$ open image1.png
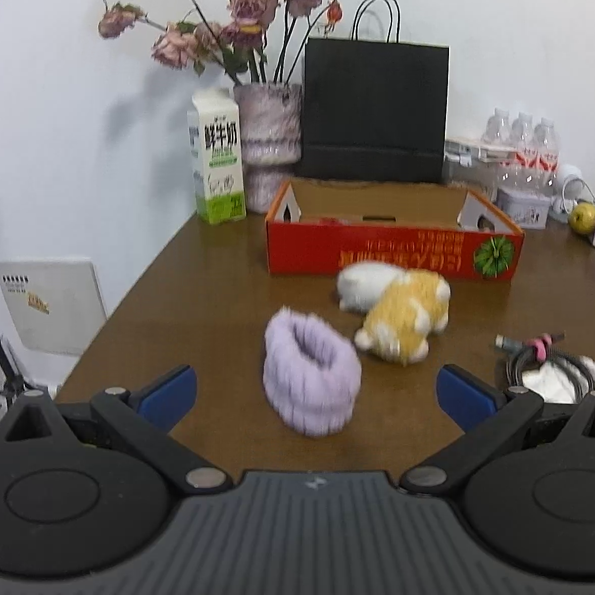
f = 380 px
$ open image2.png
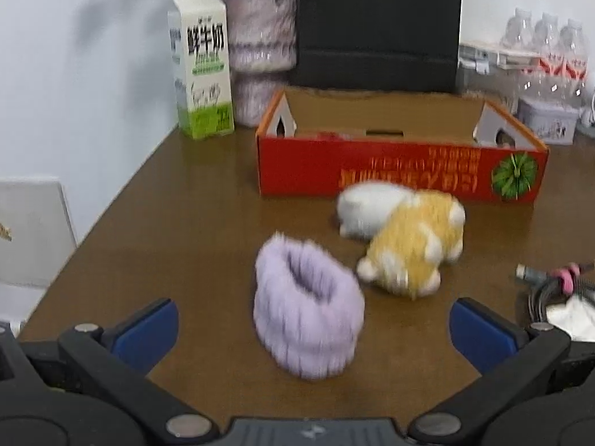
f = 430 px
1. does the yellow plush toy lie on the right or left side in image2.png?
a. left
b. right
b
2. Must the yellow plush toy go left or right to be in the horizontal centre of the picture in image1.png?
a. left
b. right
a
